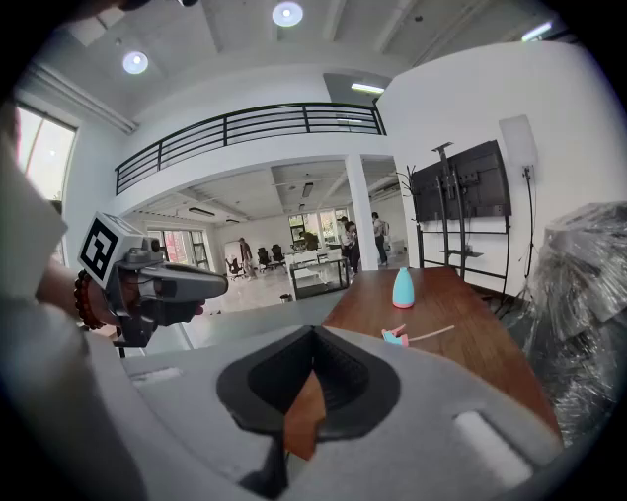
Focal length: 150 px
> Looking at this photo, what's the depth of the bottle located at <402, 289>? [m]
0.49
> What distance separates the point at <188, 172> from the camera? [m]
1.86
> Tell me how far into the scene the point at <431, 241> sits, measured from the camera. [m]
1.76
> camera to the point at <449, 202> distance pls
[m]
1.19
> So how far away from us is the point at <196, 343> in this picture? [m]
1.47
> How far does the camera sit from the point at <387, 187>? [m]
4.39
> Looking at this photo, what's the depth of the point at <433, 190>? [m]
1.36
> how about the point at <235, 150>, is it farther than 1 m from the camera
Return a boolean.
true
